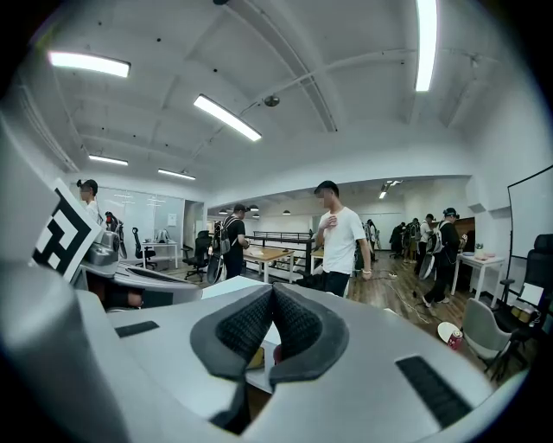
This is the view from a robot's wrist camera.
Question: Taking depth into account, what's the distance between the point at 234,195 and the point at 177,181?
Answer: approx 2.49 m

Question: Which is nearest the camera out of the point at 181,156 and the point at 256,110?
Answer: Going with the point at 256,110.

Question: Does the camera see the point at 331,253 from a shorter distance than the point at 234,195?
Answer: yep

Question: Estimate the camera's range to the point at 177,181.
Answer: 4.26 m or so.

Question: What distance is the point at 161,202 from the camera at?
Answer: It's 3.77 m away.

